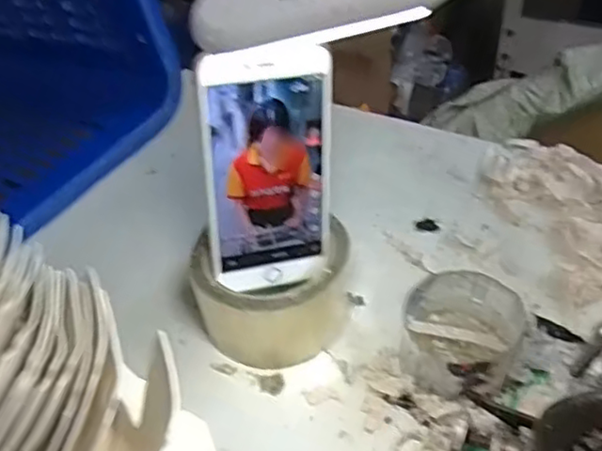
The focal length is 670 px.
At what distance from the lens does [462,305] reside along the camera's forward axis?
16.87 inches

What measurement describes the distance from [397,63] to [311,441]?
1.41m

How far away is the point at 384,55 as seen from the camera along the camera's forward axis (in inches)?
62.32

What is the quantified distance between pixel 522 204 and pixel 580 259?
0.223 feet

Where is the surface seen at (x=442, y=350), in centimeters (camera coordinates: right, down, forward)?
(8.6, 7.6, 40.9)

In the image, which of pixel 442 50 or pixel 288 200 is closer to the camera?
pixel 288 200

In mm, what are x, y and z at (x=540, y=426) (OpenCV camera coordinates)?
(115, 97, 326)

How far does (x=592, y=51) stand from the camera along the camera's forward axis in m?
0.85

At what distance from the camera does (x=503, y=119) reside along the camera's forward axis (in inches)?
33.76

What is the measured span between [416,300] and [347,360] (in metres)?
0.06

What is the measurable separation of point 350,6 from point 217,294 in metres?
0.25

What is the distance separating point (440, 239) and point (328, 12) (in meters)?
0.35

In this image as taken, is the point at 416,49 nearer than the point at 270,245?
No

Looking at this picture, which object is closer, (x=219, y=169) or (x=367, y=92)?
(x=219, y=169)

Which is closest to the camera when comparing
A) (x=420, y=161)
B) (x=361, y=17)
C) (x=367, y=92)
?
(x=361, y=17)

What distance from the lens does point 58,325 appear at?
277mm

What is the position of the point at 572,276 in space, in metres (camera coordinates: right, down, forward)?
(0.186, 0.035, 0.466)

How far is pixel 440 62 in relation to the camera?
1.65 m

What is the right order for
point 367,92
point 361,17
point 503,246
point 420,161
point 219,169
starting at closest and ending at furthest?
point 361,17, point 219,169, point 503,246, point 420,161, point 367,92

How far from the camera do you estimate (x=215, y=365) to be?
1.453 ft

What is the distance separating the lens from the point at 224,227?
408 mm

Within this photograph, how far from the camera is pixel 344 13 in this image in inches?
7.11

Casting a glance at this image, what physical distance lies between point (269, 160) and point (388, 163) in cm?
19.6
